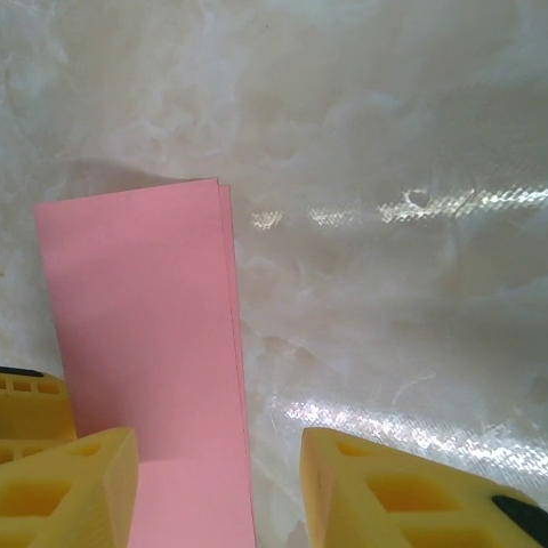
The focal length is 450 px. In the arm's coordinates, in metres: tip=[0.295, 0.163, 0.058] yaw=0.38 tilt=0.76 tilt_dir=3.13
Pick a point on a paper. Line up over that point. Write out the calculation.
Paper: pixel (139, 262)
Going straight down, the gripper lands at: (333, 374)
Offset right in the picture ≈ -0.072 m
Offset up in the picture ≈ 0.028 m
Picture right, in the arm's axes = (cos(yaw), sin(yaw)) = (cos(0.38), sin(0.38)) = (0.929, 0.371)
Picture up, in the arm's axes = (-sin(yaw), cos(yaw)) = (-0.371, 0.929)
Move = offset right * picture right + offset up * picture up = -0.072 * (0.929, 0.371) + 0.028 * (-0.371, 0.929) = (-0.077, -0.001) m
Target = tip + move = (0.295, 0.163) + (-0.077, -0.001) = (0.218, 0.162) m
Length of the move = sqrt((-0.077)^2 + (-0.001)^2) = 0.077 m
Lined up to begin with (within 0.02 m)? 0.077 >= 0.02, so no
